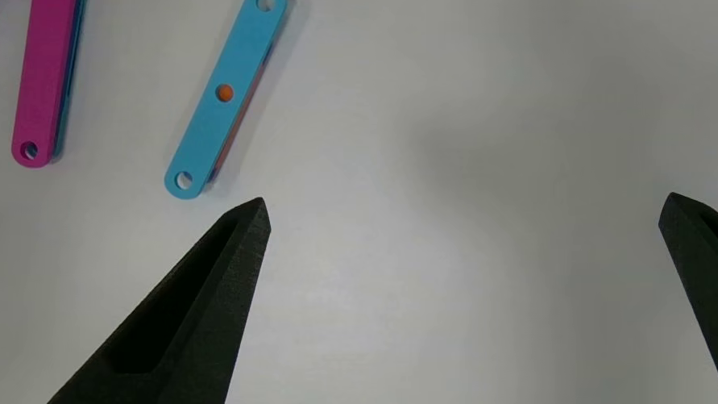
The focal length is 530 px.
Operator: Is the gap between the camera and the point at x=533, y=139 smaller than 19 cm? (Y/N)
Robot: N
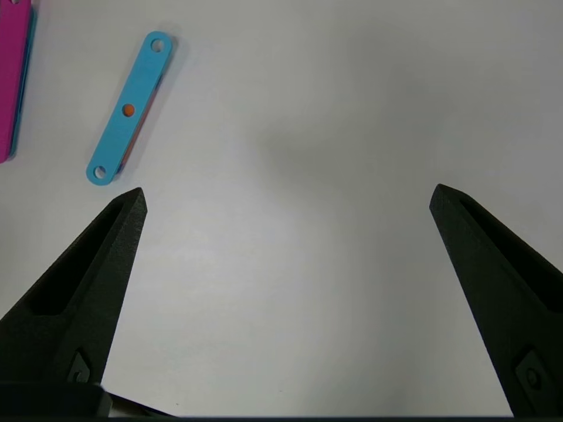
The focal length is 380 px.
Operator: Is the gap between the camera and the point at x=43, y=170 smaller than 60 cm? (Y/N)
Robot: Y
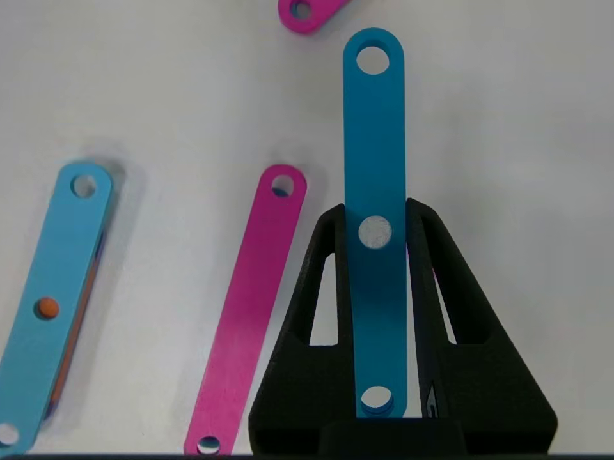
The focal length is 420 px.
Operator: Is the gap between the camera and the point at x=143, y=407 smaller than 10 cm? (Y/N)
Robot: N
